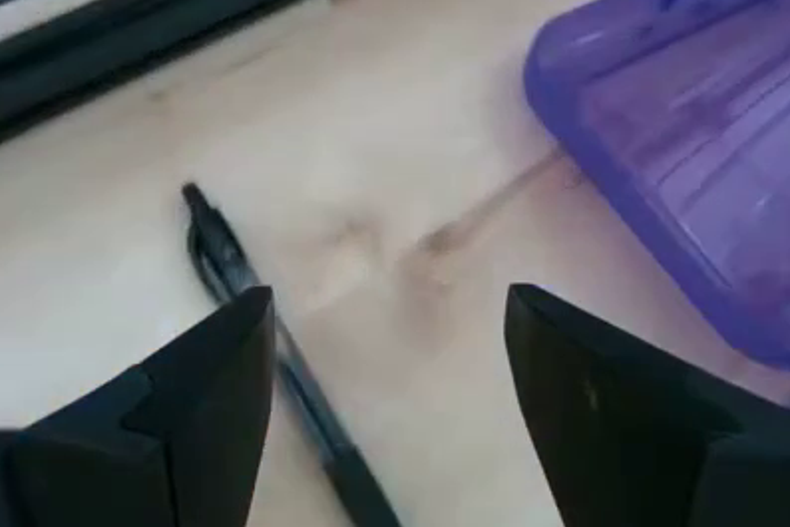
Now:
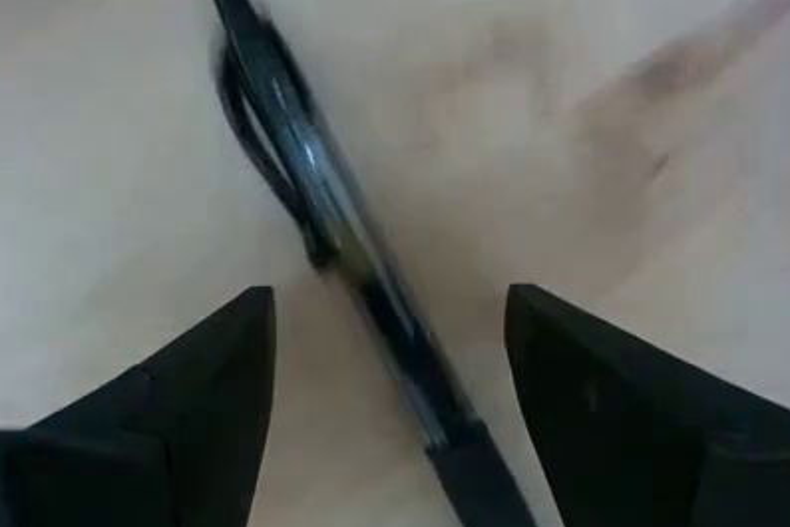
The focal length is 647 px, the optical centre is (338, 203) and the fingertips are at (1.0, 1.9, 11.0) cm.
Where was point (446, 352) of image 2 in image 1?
[330, 405]
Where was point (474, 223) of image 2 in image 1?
[341, 328]
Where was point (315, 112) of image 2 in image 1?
[247, 263]
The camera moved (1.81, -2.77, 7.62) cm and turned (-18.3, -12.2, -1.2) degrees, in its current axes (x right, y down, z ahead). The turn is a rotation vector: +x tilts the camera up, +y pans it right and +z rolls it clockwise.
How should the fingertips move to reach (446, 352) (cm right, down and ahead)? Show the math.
Match in image 1: (330, 405)
Lens distortion: small
Without the rotation = (330, 405) rotated by (18.3, 12.2, 1.2) degrees = (466, 194)
Shift in y = 194 - 352 = -158 px
Pixels from centre = 194 - 203 = -9 px
Depth = (focal length * move down - pixels from centre * move ahead) / shift = (647 * (-2.77) - (-9) * 7.62) / (-158) = (-1792.19 - (-68.58)) / (-158) = -1723.61 / (-158) = 10.9 cm
Right of the camera = (x - centre x) * depth / focal length = (446 - 338) * 10.9 / 647 = 1.8 cm
Down from the camera = (y - centre y) * depth / focal length = (352 - 203) * 10.9 / 647 = 2.5 cm
Offset = (right, down, depth) - fingertips = (1.8, 2.5, 10.9) - (1.0, 1.9, 11.0) = (0.8, 0.6, -0.1) cm
Between the fingers? yes
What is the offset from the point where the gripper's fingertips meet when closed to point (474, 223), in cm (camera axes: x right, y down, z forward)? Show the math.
Match in image 1: (341, 328)
Lens distortion: small
Without the rotation = (341, 328) rotated by (18.3, 12.2, 1.2) degrees = (481, 121)
Shift in y = 121 - 223 = -102 px
Pixels from centre = 121 - 203 = -82 px
Depth = (focal length * move down - pixels from centre * move ahead) / shift = (647 * (-2.77) - (-82) * 7.62) / (-102) = (-1792.19 - (-624.84)) / (-102) = -1167.35 / (-102) = 11.4 cm
Right of the camera = (x - centre x) * depth / focal length = (474 - 338) * 11.4 / 647 = 2.4 cm
Down from the camera = (y - centre y) * depth / focal length = (223 - 203) * 11.4 / 647 = 0.4 cm
Offset = (right, down, depth) - fingertips = (2.4, 0.4, 11.4) - (1.0, 1.9, 11.0) = (1.4, -1.5, 0.4) cm
Between the fingers? maybe
